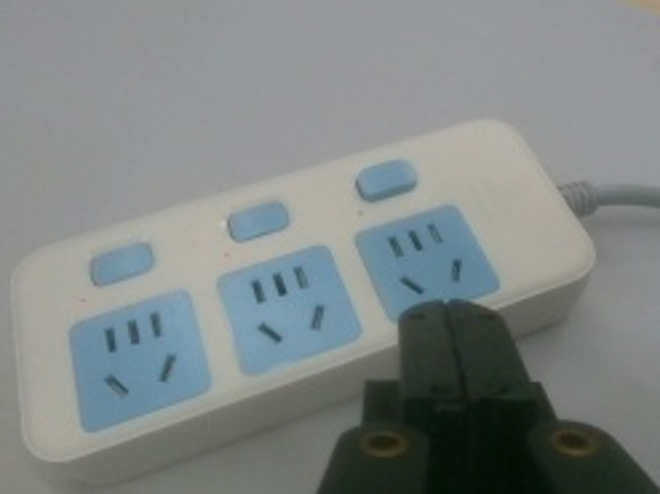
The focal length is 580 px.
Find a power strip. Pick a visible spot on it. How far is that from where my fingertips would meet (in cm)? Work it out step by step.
Where the fingertips would meet: at (440, 343), depth ≈ 11.2 cm
Power strip: at (204, 316), depth ≈ 16.4 cm
Forward = object depth − fingertip depth = 16.4 − 11.2 = 5.2 cm
Right of the fingertips ≈ -6.3 cm
Down from the fingertips ≈ -0.5 cm
Distance = √(forward² + right² + down²) = √(5.2² + (-6.3)² + (-0.5)²) = 8.2 cm
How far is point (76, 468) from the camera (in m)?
0.15
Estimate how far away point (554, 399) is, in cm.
18.4
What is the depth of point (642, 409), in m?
0.18
